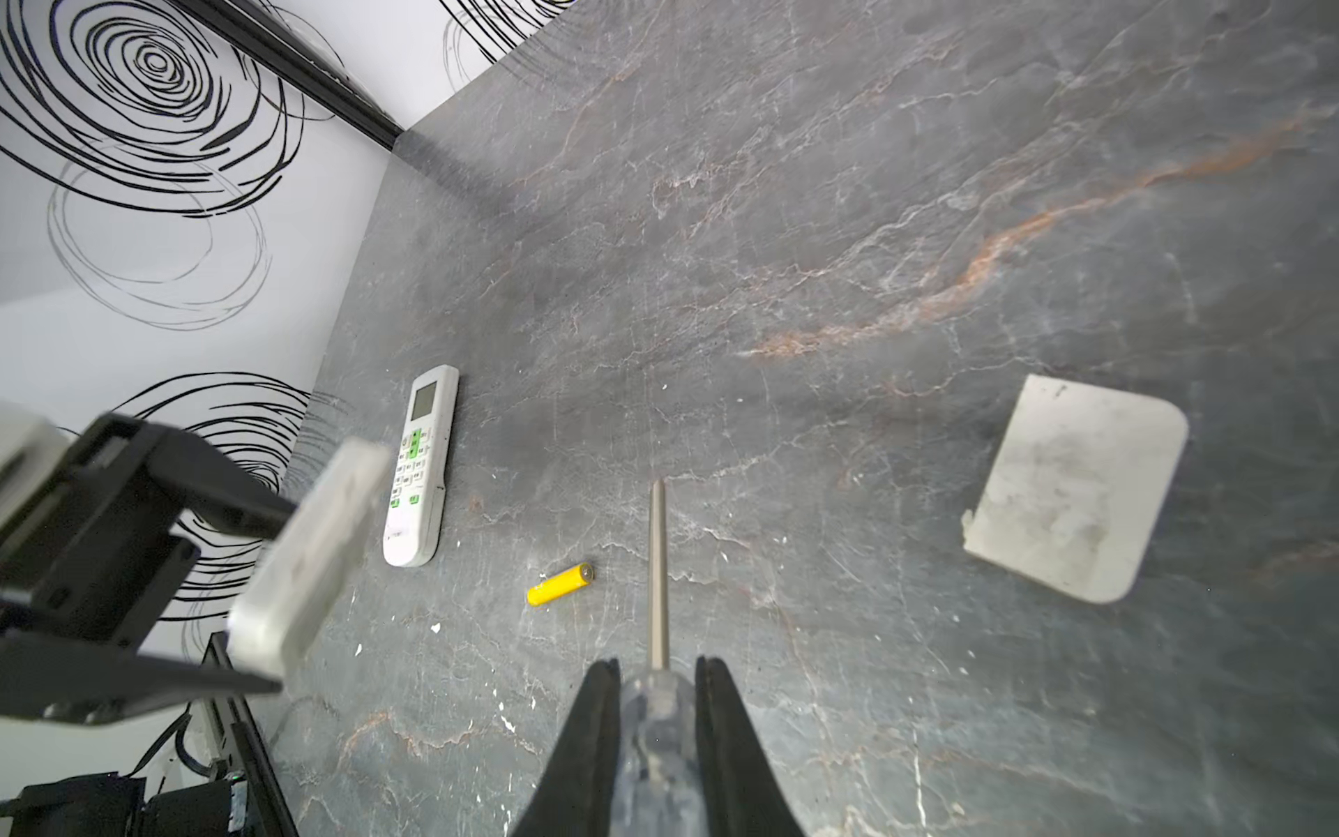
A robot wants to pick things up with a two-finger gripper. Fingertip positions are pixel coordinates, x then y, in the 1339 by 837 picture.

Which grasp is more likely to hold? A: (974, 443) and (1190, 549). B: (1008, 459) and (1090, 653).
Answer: A

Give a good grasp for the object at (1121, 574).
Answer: [[956, 453], [1218, 536]]

